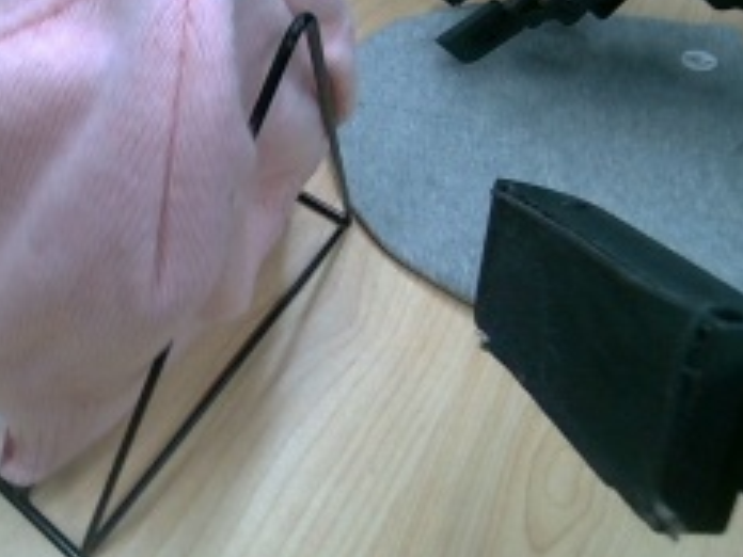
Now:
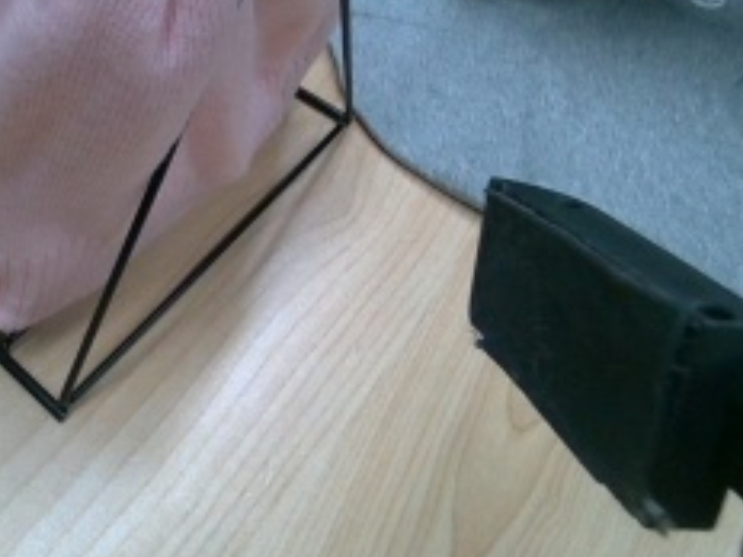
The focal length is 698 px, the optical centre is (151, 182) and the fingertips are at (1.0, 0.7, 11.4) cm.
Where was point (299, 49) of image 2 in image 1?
[292, 182]
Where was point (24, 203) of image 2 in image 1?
[34, 388]
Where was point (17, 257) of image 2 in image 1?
[31, 427]
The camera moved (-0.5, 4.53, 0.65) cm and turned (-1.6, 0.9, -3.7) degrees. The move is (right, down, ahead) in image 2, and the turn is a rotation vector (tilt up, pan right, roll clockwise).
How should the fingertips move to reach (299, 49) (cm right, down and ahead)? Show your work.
Same point in image 1: (292, 182)
Lens distortion: small
Corrected for the turn = (292, 182) rotated by (1.6, -0.9, 3.7) degrees = (281, 171)
Shift in y = 171 - 49 = 122 px
Pixels from centre = 171 - 182 = -11 px
Depth = (focal length * move down - pixels from centre * move ahead) / shift = (698 * 4.53 - (-11) * 0.65) / 122 = (3161.94 - (-7.15)) / 122 = 3169.09 / 122 = 26.0 cm
Right of the camera = (x - centre x) * depth / focal length = (299 - 151) * 26.0 / 698 = 5.5 cm
Down from the camera = (y - centre y) * depth / focal length = (49 - 182) * 26.0 / 698 = -5.0 cm
Offset = (right, down, depth) - fingertips = (5.5, -5.0, 26.0) - (1.0, 0.7, 11.4) = (4.5, -5.7, 14.6) cm
Between the fingers? no
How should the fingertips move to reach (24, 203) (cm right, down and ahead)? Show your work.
Same point in image 1: (34, 388)
Lens distortion: small
Corrected for the turn = (34, 388) rotated by (1.6, -0.9, 3.7) degrees = (11, 359)
Shift in y = 359 - 203 = 156 px
Pixels from centre = 359 - 182 = 177 px
Depth = (focal length * move down - pixels from centre * move ahead) / shift = (698 * 4.53 - 177 * 0.65) / 156 = (3161.94 - 115.05) / 156 = 3046.89 / 156 = 19.5 cm
Right of the camera = (x - centre x) * depth / focal length = (24 - 151) * 19.5 / 698 = -3.5 cm
Down from the camera = (y - centre y) * depth / focal length = (203 - 182) * 19.5 / 698 = 0.6 cm
Offset = (right, down, depth) - fingertips = (-3.5, 0.6, 19.5) - (1.0, 0.7, 11.4) = (-4.5, -0.1, 8.1) cm
Between the fingers? no
